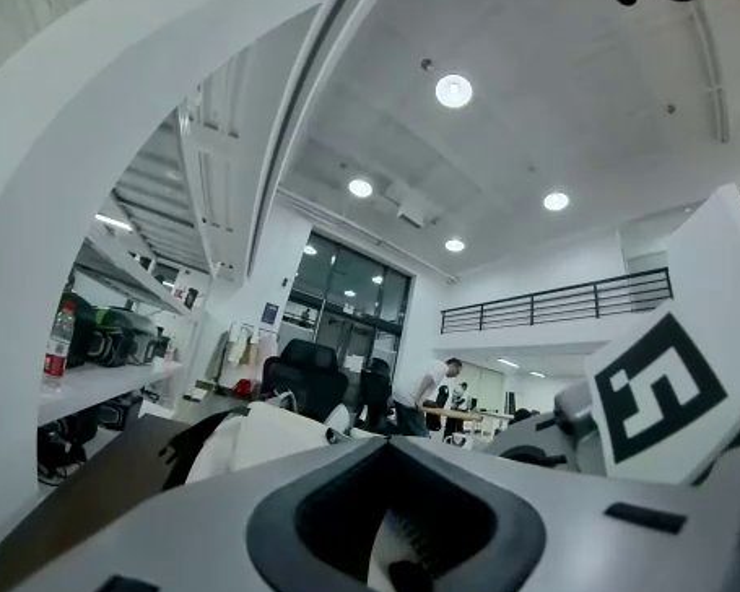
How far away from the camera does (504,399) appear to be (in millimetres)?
7647

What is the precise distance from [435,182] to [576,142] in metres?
3.269

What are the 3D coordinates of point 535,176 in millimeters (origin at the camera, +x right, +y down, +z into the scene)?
(3640, -2755, 4560)

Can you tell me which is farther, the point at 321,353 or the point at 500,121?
the point at 500,121

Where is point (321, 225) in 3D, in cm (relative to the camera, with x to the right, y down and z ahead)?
(-128.5, -187.2, 634.4)

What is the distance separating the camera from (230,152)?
174.4 cm

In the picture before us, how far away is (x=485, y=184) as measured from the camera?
526.2 cm

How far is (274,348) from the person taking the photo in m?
4.981

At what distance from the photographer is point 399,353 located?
6865 millimetres

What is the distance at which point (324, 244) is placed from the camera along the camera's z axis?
6654 millimetres

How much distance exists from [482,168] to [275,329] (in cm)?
589.3

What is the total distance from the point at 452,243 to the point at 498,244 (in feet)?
5.457

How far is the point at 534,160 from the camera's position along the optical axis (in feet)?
14.010

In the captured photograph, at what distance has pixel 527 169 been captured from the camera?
178.02 inches

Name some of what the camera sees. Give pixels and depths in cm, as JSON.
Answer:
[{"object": "backpack", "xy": [272, 439], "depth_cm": 21.4}]

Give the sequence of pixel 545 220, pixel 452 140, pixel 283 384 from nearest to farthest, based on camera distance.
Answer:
1. pixel 283 384
2. pixel 452 140
3. pixel 545 220

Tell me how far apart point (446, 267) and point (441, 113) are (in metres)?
4.804

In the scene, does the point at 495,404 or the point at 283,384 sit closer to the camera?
the point at 283,384
